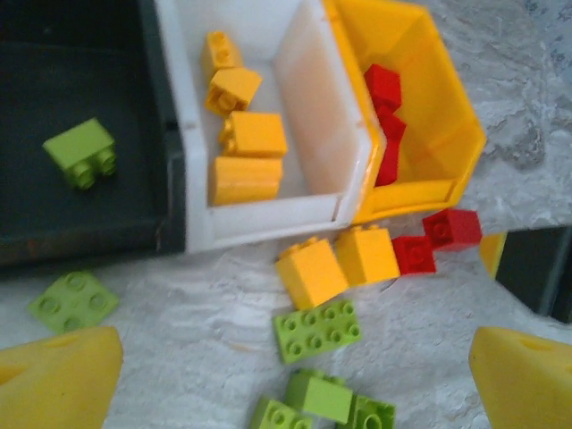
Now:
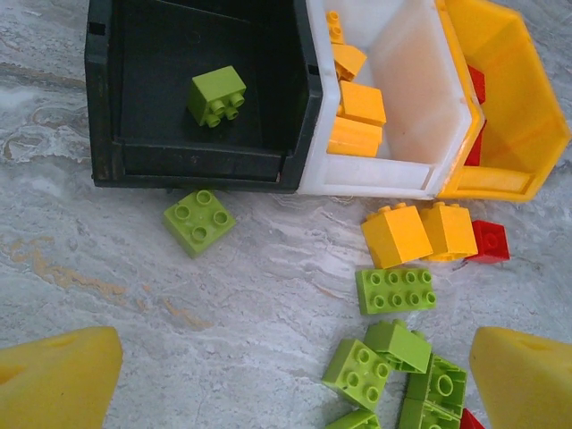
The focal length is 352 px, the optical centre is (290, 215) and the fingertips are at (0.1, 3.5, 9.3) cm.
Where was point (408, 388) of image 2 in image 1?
out of view
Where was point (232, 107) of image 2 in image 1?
[105, 164]
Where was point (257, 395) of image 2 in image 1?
out of view
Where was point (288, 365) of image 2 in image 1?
out of view
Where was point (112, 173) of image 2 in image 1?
out of view
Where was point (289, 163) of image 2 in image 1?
[166, 228]
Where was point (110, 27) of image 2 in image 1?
out of view
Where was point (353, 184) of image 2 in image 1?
[249, 232]
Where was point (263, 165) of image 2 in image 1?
[135, 236]
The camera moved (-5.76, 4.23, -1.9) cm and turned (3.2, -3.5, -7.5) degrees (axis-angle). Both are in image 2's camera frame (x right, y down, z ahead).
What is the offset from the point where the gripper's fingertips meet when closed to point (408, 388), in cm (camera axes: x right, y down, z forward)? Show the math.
Match in image 1: out of view, so can't triangulate
Estimated depth ≈ 24.2 cm
Right of the camera ≈ 8.2 cm
Down from the camera ≈ 12.1 cm
Offset = (right, down, depth) − fingertips = (8.2, 12.1, 24.2) − (0.1, 3.5, 9.3) = (8.1, 8.6, 14.9) cm
Between the fingers? no
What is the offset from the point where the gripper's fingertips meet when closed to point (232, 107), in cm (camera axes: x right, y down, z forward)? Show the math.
Match in image 1: (105, 164)
Lens distortion: small
With the camera's turn undone = (105, 164) rotated by (-3.2, 3.5, 7.5) degrees = (140, 164)
Disparity in x = 140 − 232 = -92 px
Pixels from centre = 140 − 290 = -150 px
Depth = (focal length × move right − pixels from centre × move ahead) / disparity = (352 × (-5.76) − (-150) × (-1.9)) / (-92) = (-2027.52 − 285) / (-92) = -2312.52 / (-92) = 25.1 cm
Right of the camera = (x − centre x) × depth / focal length = (232 − 290) × 25.1 / 352 = -4.1 cm
Down from the camera = (y − centre y) × depth / focal length = (107 − 215) × 25.1 / 352 = -7.7 cm
Offset = (right, down, depth) − fingertips = (-4.1, -7.7, 25.1) − (0.1, 3.5, 9.3) = (-4.2, -11.2, 15.8) cm
Between the fingers? no
